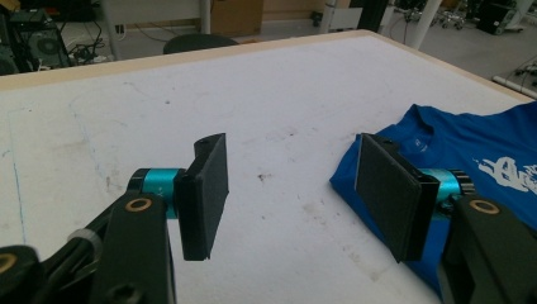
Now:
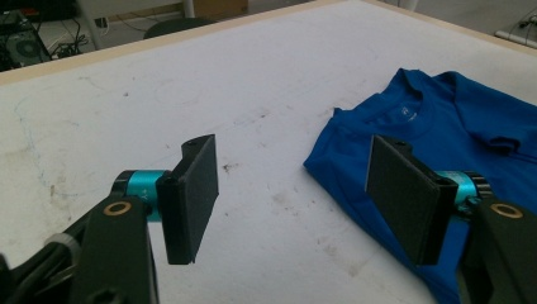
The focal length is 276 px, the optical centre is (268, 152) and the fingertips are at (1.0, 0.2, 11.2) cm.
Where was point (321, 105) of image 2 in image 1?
[342, 130]
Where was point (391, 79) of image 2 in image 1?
[405, 112]
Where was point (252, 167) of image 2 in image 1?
[284, 179]
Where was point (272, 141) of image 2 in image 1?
[301, 157]
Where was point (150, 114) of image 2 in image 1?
[190, 122]
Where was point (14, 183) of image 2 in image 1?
[74, 171]
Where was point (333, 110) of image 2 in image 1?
[355, 136]
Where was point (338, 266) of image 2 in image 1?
[361, 271]
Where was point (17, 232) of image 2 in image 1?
[80, 214]
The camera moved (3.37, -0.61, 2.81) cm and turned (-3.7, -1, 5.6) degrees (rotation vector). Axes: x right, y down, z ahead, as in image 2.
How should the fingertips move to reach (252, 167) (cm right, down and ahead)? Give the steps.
Same point in image 1: (284, 179)
Lens distortion: small
Without the rotation = (284, 179) rotated by (3.7, 1, -5.6) degrees = (290, 159)
Parallax in x = 290 - 252 = 38 px
Pixels from centre = 290 - 268 = 22 px
Depth = (focal length * move right - pixels from centre * move ahead) / parallax = (276 * 3.37 - 22 * 2.81) / 38 = (930.12 - 61.82) / 38 = 868.3 / 38 = 22.8 cm
Right of the camera = (x - centre x) * depth / focal length = (252 - 268) * 22.8 / 276 = -1.3 cm
Down from the camera = (y - centre y) * depth / focal length = (167 - 152) * 22.8 / 276 = 1.2 cm
Offset = (right, down, depth) - fingertips = (-1.3, 1.2, 22.8) - (1.0, 0.2, 11.2) = (-2.3, 1.0, 11.6) cm
Between the fingers? no
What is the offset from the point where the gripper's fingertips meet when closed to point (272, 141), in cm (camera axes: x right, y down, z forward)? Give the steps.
Same point in image 1: (301, 157)
Lens distortion: small
Without the rotation = (301, 157) rotated by (3.7, 1, -5.6) degrees = (305, 136)
Parallax in x = 305 - 272 = 33 px
Pixels from centre = 305 - 268 = 37 px
Depth = (focal length * move right - pixels from centre * move ahead) / parallax = (276 * 3.37 - 37 * 2.81) / 33 = (930.12 - 103.97) / 33 = 826.15 / 33 = 25.0 cm
Right of the camera = (x - centre x) * depth / focal length = (272 - 268) * 25.0 / 276 = 0.4 cm
Down from the camera = (y - centre y) * depth / focal length = (141 - 152) * 25.0 / 276 = -1.0 cm
Offset = (right, down, depth) - fingertips = (0.4, -1.0, 25.0) - (1.0, 0.2, 11.2) = (-0.6, -1.2, 13.8) cm
Between the fingers? no
